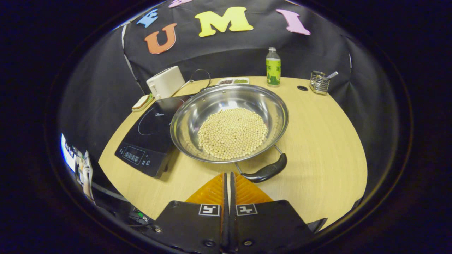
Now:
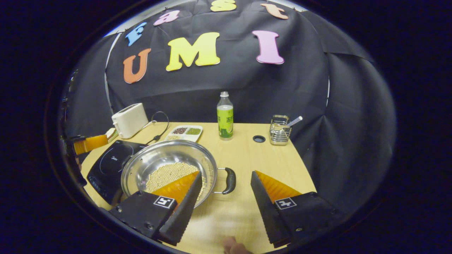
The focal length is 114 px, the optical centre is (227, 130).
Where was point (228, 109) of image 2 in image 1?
[277, 60]
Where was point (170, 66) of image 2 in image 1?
[203, 33]
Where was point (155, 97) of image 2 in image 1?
[190, 60]
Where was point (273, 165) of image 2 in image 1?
[321, 108]
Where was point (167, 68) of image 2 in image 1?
[200, 35]
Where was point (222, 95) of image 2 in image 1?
[270, 49]
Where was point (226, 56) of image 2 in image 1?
[257, 24]
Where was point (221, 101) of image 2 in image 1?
[269, 54]
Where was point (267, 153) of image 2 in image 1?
[312, 99]
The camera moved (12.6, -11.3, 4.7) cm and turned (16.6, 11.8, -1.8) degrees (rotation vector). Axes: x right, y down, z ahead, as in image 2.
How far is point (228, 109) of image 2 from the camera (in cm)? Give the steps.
Match in image 1: (277, 60)
Lens distortion: too large to triangulate
Estimated depth ≈ 41.4 cm
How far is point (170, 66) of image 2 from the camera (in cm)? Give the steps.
Match in image 1: (203, 33)
Lens distortion: too large to triangulate
Estimated depth ≈ 58.5 cm
